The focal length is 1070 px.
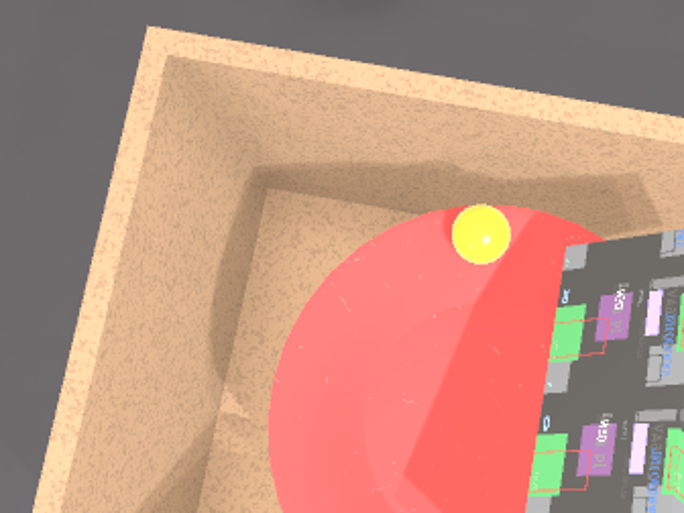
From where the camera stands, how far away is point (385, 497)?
0.559 m

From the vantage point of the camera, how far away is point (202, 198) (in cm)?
62.1

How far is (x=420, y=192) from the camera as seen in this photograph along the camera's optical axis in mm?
675

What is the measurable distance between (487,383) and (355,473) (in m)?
0.086

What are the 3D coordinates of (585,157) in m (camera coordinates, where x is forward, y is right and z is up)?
(0.542, 0.123, 0.051)

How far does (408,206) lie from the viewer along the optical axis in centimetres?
71.5

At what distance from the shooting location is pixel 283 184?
730mm

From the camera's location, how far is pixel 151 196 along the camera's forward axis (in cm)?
54.7

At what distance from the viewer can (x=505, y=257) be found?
1.875ft

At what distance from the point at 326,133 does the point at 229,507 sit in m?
0.261

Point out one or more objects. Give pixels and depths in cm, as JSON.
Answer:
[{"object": "ball", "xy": [481, 235], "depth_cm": 53.6}, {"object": "box", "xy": [634, 469], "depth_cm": 43.9}]

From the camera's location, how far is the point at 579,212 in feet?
2.097

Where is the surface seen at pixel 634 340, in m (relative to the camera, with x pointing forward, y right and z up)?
(0.473, 0.132, -0.037)
